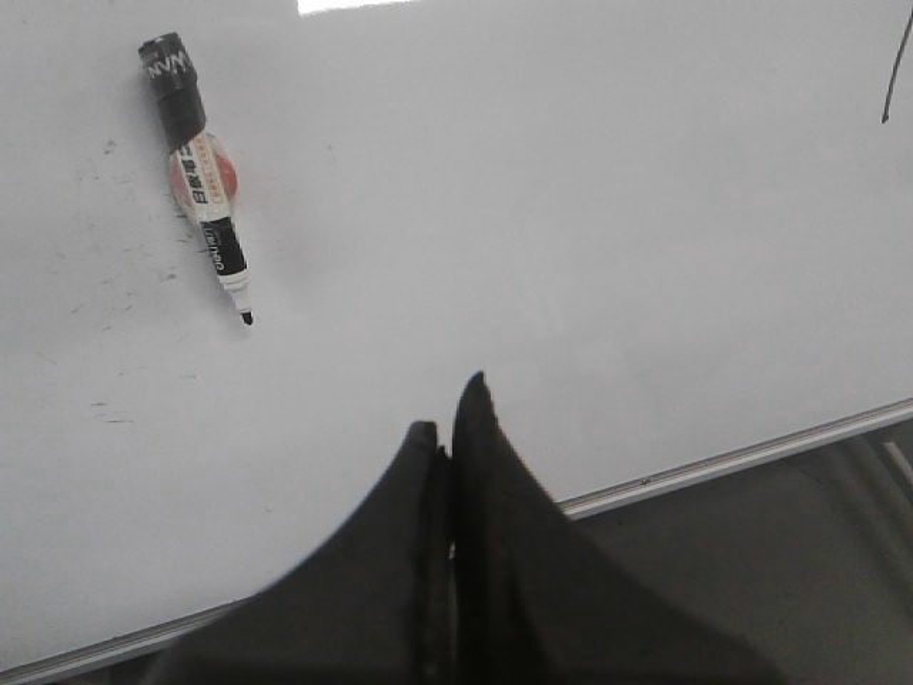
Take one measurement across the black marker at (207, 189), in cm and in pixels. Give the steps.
Real size: about 12.1 cm
Endpoints: (150, 41), (249, 298)
Size in the image = sqrt((249 - 150)^2 + (298 - 41)^2) = 275 px
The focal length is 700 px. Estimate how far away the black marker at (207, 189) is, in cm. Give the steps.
Distance from the camera = focal length * real size / size in the image = 700 * 12.1 / 275 = 30.8 cm
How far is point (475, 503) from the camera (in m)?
0.088
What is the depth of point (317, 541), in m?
0.433
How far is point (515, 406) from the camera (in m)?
0.434
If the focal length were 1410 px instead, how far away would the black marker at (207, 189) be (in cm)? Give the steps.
Distance from the camera = focal length * real size / size in the image = 1410 * 12.1 / 275 = 62.0 cm
